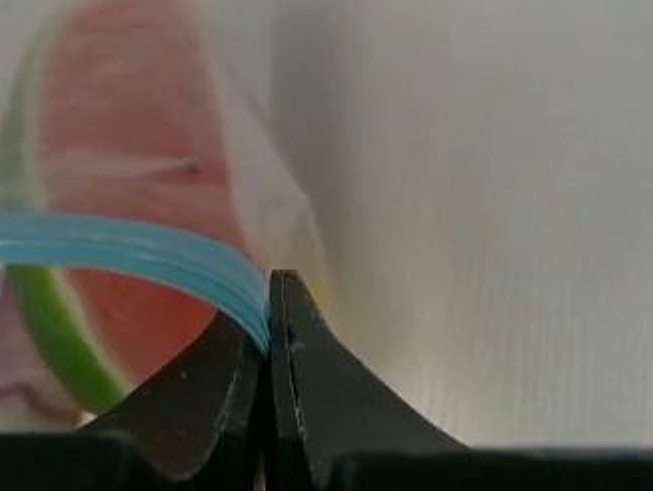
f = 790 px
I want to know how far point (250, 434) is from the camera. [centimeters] Around 8.3 centimeters.
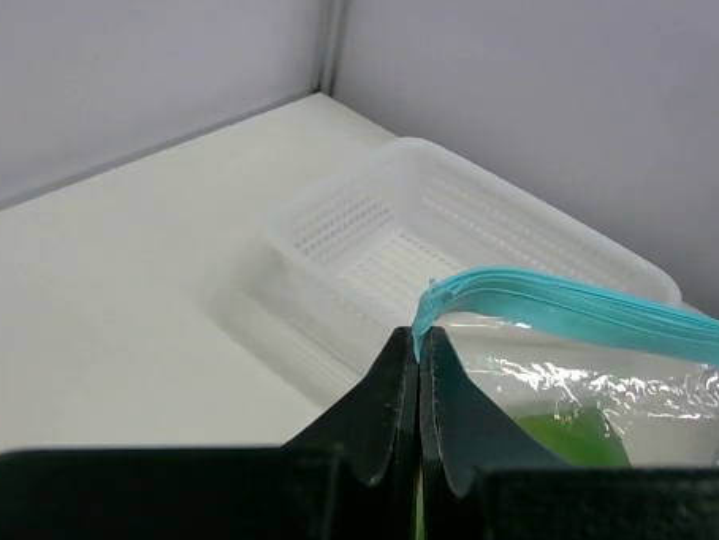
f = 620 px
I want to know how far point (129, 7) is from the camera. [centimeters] Around 66.5 centimeters.
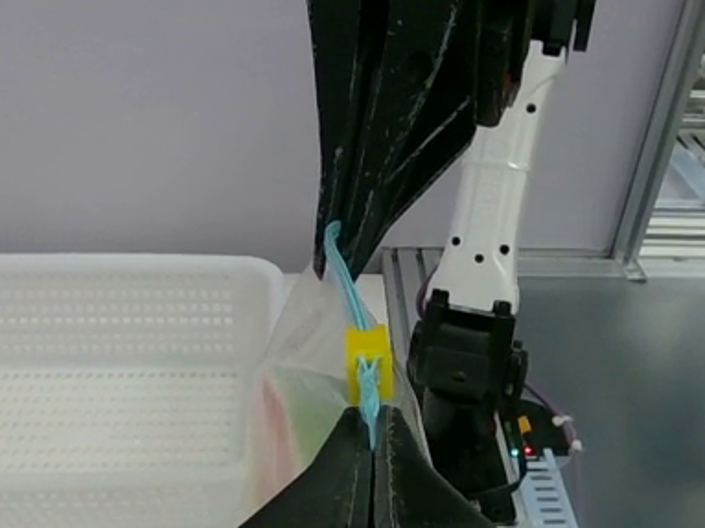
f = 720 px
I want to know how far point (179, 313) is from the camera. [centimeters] Around 67.0 centimeters.
